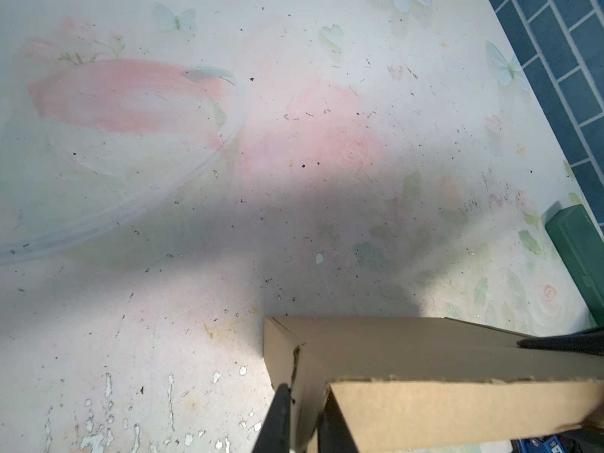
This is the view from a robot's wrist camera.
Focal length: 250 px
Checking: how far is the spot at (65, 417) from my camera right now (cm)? 18.4 centimetres or so.
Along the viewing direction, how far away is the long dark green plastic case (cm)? The depth is 40.4 centimetres.
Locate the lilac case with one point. This image doesn't seem to have a lilac case in it.
